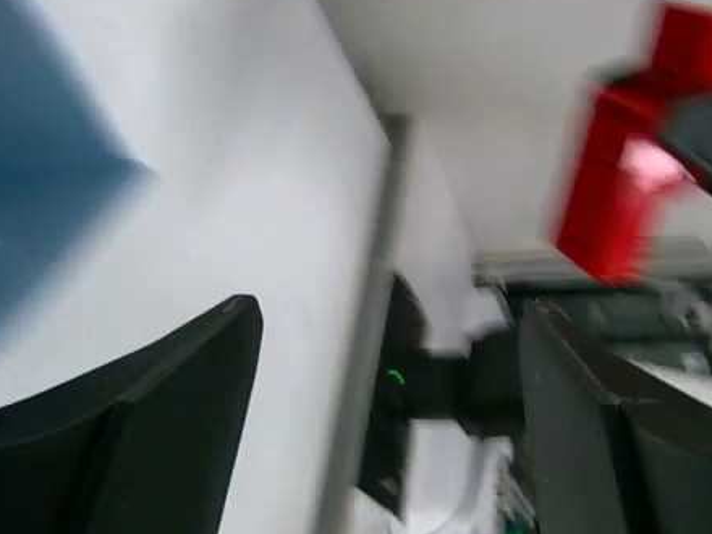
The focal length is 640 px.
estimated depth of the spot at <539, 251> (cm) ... 85.9
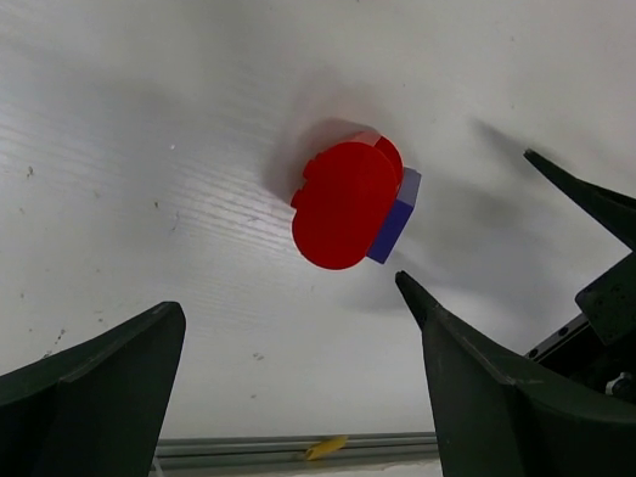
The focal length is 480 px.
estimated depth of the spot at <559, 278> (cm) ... 40.2
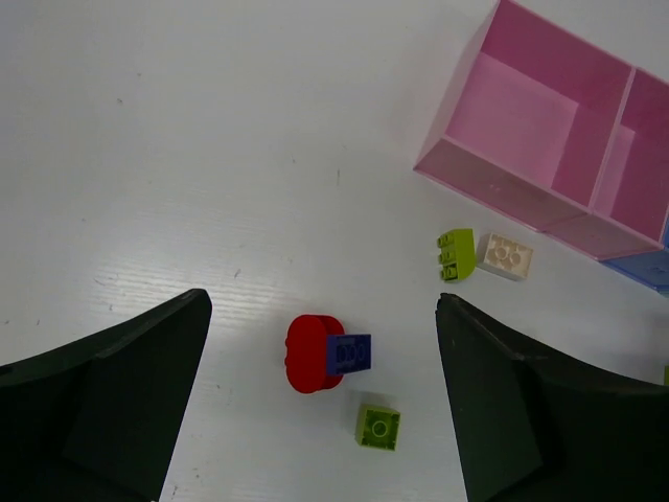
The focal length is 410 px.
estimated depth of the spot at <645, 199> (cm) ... 40.4
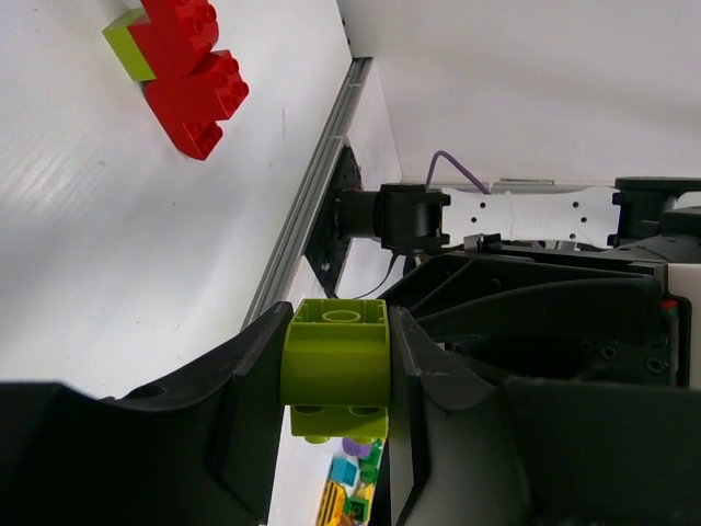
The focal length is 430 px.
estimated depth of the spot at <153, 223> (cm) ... 29.6
